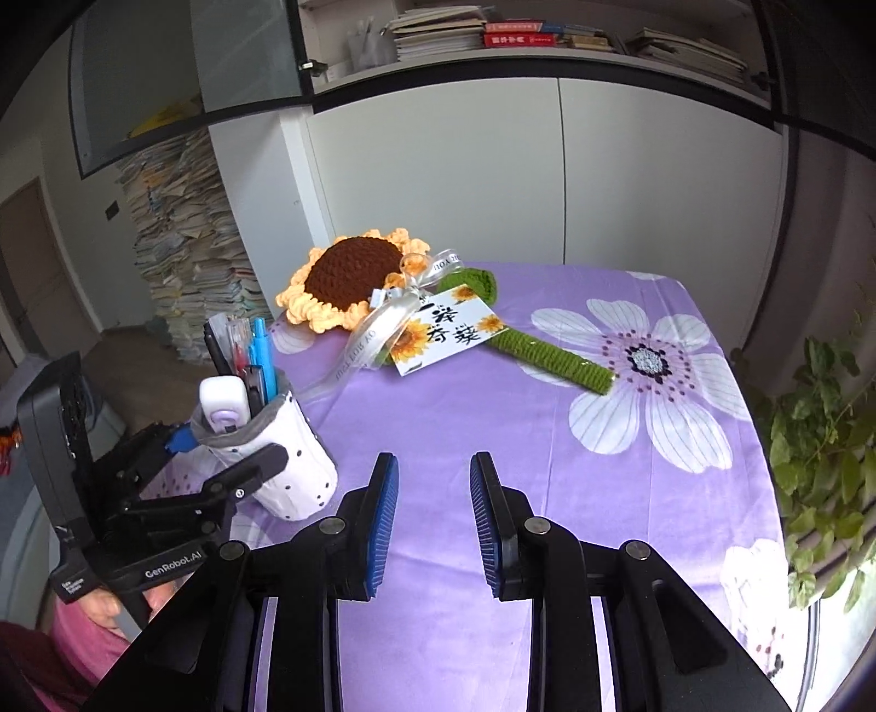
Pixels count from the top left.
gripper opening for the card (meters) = 0.098
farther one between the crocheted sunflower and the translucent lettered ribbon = crocheted sunflower
